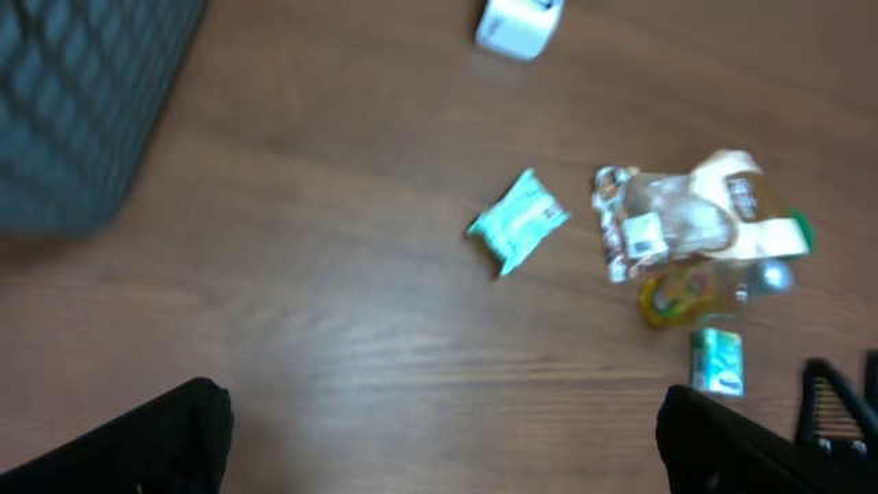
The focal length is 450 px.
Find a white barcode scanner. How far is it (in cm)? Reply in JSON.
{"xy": [519, 39], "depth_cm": 57.9}
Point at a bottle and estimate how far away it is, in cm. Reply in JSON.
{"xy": [703, 290], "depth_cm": 46.4}
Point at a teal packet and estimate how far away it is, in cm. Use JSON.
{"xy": [523, 218], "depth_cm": 51.1}
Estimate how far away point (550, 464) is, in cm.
46.8
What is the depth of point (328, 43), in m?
0.535
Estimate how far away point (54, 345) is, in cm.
38.0
